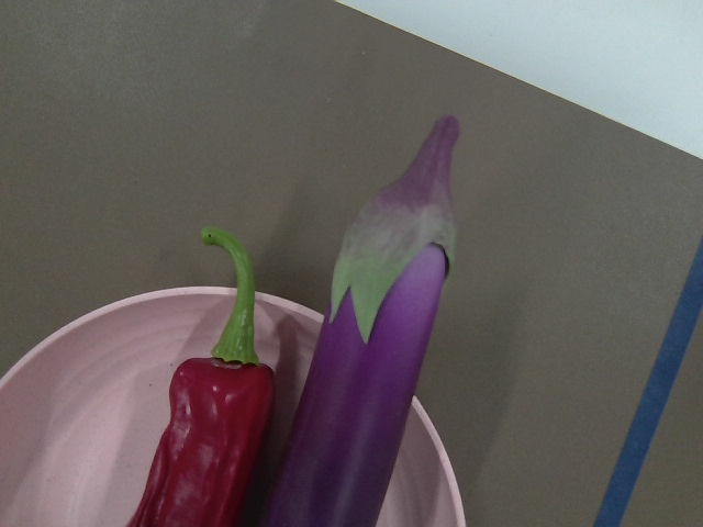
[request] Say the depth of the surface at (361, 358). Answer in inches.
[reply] 6.3
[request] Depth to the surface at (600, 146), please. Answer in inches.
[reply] 9.2
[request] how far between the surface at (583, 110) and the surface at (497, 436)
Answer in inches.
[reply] 6.0
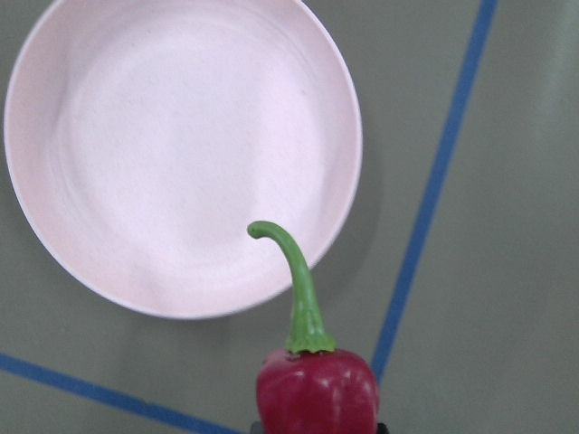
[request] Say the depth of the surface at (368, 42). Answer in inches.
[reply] 10.2
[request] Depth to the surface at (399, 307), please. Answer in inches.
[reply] 10.3
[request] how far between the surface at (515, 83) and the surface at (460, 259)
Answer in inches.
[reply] 4.5
